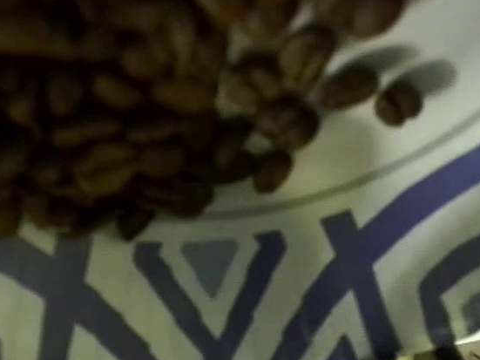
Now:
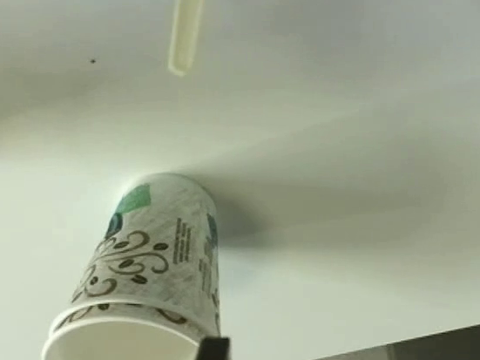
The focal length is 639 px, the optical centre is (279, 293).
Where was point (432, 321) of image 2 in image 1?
out of view
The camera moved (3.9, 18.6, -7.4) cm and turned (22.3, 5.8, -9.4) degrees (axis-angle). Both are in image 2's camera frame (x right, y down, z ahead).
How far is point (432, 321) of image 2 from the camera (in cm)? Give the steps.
In image 1: out of view, so can't triangulate
Estimated depth ≈ 47.7 cm
